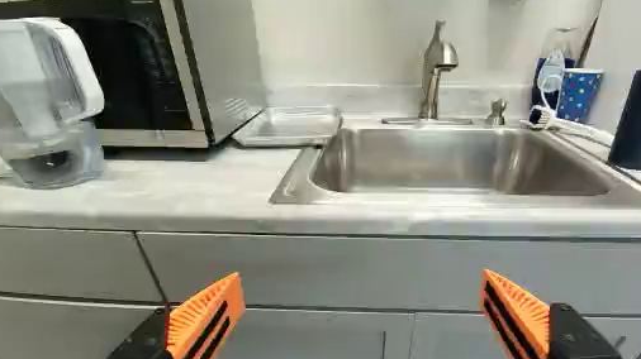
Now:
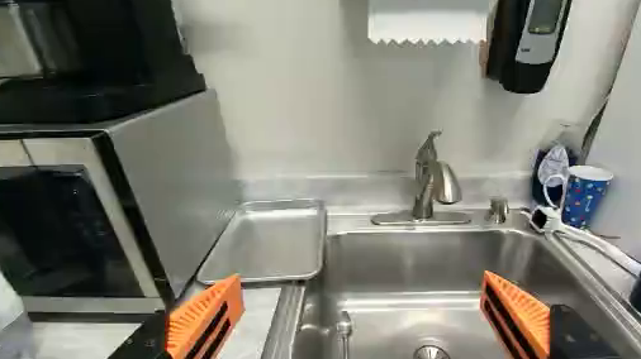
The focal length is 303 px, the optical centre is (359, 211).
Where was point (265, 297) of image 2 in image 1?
[287, 153]
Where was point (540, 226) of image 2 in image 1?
[535, 123]
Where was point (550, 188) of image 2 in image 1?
[547, 94]
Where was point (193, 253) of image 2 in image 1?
[230, 118]
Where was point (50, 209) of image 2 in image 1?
[126, 38]
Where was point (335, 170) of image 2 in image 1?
[350, 79]
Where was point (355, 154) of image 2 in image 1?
[369, 64]
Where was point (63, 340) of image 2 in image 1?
[125, 166]
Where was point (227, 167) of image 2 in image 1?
[257, 68]
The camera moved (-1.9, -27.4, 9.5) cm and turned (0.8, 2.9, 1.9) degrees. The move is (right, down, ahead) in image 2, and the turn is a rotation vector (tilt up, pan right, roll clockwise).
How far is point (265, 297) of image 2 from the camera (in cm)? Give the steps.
Match in image 1: (287, 153)
Lens distortion: small
Without the rotation = (287, 153) rotated by (-0.8, -2.9, -1.9) degrees = (269, 159)
Shift in y = 159 - 297 = -138 px
Pixels from centre = 159 - 211 = -52 px
Depth = (focal length * move down - pixels from centre * move ahead) / shift = (303 * (-27.4) - (-52) * 9.5) / (-138) = (-8302.2 - (-494)) / (-138) = -7808.2 / (-138) = 56.6 cm
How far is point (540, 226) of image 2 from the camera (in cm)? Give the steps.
Match in image 1: (535, 123)
Lens distortion: small
Without the rotation = (535, 123) rotated by (-0.8, -2.9, -1.9) degrees = (512, 125)
Shift in y = 125 - 226 = -101 px
Pixels from centre = 125 - 211 = -86 px
Depth = (focal length * move down - pixels from centre * move ahead) / shift = (303 * (-27.4) - (-86) * 9.5) / (-101) = (-8302.2 - (-817)) / (-101) = -7485.2 / (-101) = 74.1 cm
